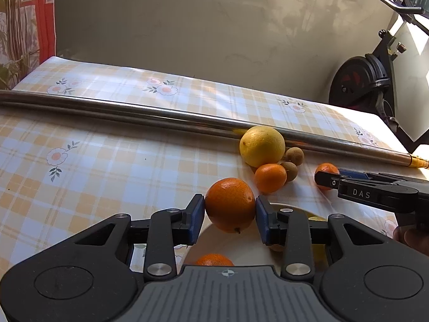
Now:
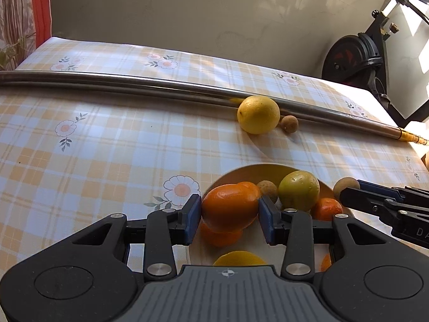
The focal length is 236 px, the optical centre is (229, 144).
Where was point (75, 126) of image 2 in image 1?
[66, 155]
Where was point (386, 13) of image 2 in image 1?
[393, 33]
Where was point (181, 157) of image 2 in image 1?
[175, 194]
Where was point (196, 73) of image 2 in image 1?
[197, 101]
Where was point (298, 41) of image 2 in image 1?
[305, 64]
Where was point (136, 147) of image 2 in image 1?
[128, 181]
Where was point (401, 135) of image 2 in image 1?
[412, 161]
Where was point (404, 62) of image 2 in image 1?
[411, 82]
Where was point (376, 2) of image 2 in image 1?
[383, 22]
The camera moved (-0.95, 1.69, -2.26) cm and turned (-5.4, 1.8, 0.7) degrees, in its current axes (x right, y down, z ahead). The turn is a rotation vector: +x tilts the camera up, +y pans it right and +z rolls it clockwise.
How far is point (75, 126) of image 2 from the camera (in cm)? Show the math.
In image 1: (66, 155)
Lens distortion: too large to triangulate
Depth ≈ 26.4 cm
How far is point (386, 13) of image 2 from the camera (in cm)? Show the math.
In image 1: (393, 33)
Lens distortion: too large to triangulate
Depth ≈ 89.4 cm
